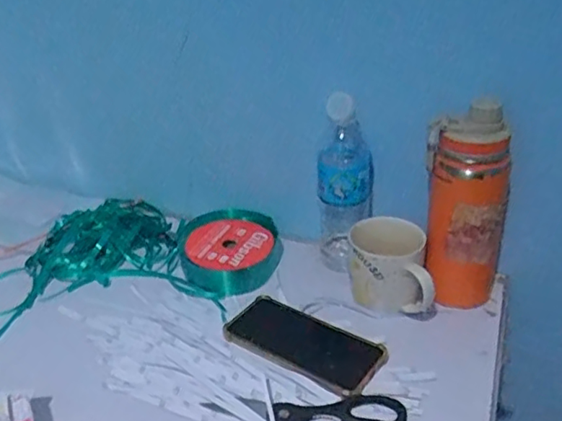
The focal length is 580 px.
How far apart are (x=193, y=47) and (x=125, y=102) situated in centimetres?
16.9

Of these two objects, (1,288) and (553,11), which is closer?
(553,11)

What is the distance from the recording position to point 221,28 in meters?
0.691

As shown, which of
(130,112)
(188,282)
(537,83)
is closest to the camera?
(537,83)

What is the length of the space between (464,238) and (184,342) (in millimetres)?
325

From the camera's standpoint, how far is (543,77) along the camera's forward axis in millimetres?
527

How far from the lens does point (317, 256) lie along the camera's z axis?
0.783m

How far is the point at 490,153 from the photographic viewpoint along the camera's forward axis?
1.924 feet

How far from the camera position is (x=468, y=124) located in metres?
0.586

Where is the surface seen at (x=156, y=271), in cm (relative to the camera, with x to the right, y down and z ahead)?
(-16.6, 8.1, 75.8)

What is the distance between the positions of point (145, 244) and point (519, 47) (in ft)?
1.740

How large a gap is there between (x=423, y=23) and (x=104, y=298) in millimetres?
492

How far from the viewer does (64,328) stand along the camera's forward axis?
67.3 cm

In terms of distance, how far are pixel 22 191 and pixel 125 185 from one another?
0.616ft

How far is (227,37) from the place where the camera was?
696mm

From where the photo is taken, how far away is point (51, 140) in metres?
0.919

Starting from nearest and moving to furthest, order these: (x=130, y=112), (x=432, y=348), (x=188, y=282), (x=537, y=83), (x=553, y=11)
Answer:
(x=553, y=11) < (x=537, y=83) < (x=432, y=348) < (x=188, y=282) < (x=130, y=112)

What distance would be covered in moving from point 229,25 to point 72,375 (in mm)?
434

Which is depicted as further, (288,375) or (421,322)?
(421,322)

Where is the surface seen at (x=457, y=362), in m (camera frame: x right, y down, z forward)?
(0.183, 0.158, 0.613)

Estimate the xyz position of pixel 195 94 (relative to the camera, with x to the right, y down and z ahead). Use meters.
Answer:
(-0.118, -0.161, 0.789)

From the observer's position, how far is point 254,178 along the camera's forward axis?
839mm
